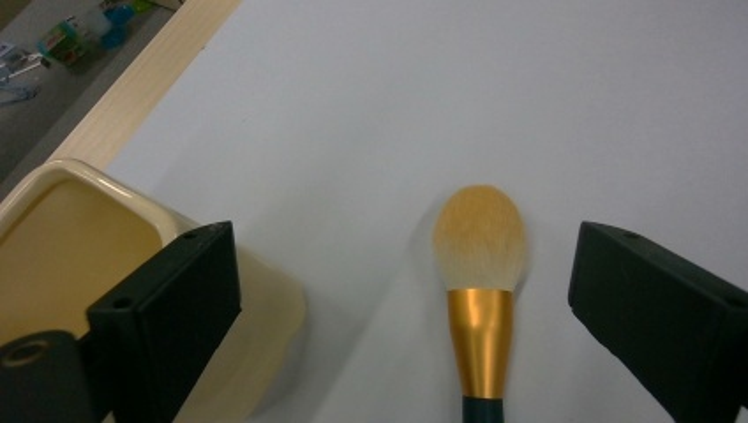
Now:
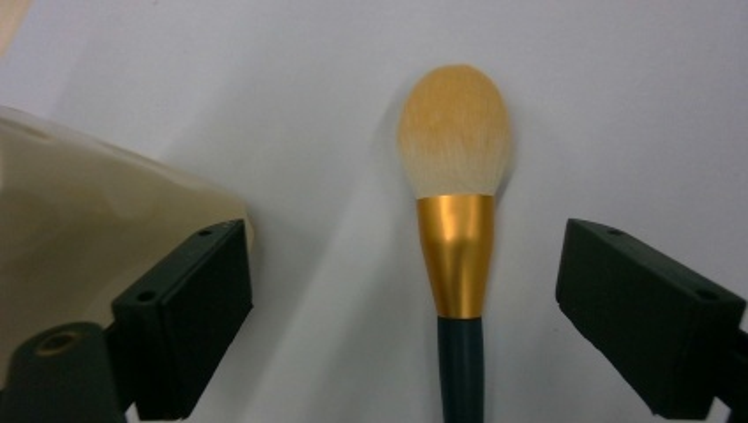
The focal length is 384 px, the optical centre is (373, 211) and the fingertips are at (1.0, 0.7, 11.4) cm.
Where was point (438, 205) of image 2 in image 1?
[465, 296]
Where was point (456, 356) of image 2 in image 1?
out of view
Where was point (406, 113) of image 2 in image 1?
[441, 220]
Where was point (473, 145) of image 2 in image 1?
[496, 249]
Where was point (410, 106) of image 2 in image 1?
[444, 215]
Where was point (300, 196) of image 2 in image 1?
[347, 281]
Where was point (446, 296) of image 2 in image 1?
[471, 377]
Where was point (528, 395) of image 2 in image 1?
out of view
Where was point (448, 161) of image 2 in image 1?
[475, 260]
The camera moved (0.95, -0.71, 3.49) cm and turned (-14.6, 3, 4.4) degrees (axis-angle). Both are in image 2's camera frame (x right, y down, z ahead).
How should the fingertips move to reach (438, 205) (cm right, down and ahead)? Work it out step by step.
Same point in image 1: (465, 296)
Lens distortion: small
Corrected for the turn = (465, 296) rotated by (14.6, -3, -4.4) degrees = (445, 190)
Parallax in y = 190 − 205 = -15 px
Pixels from centre = 190 − 211 = -21 px
Depth = (focal length × move down − pixels from centre × move ahead) / parallax = (384 × (-0.71) − (-21) × 3.49) / (-15) = (-272.64 − (-73.29)) / (-15) = -199.35 / (-15) = 13.3 cm
Right of the camera = (x − centre x) × depth / focal length = (438 − 373) × 13.3 / 384 = 2.3 cm
Down from the camera = (y − centre y) × depth / focal length = (205 − 211) × 13.3 / 384 = -0.2 cm
Offset = (right, down, depth) − fingertips = (2.3, -0.2, 13.3) − (1.0, 0.7, 11.4) = (1.3, -0.9, 1.9) cm
Between the fingers? no
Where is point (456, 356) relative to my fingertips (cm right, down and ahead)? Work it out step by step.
Same point in image 1: out of view, so can't triangulate
Estimated depth ≈ 14.1 cm
Right of the camera = (x − centre x) × depth / focal length = (456 − 373) × 14.1 / 384 = 3.0 cm
Down from the camera = (y − centre y) × depth / focal length = (356 − 211) × 14.1 / 384 = 5.3 cm
Offset = (right, down, depth) − fingertips = (3.0, 5.3, 14.1) − (1.0, 0.7, 11.4) = (2.0, 4.6, 2.7) cm
Between the fingers? no
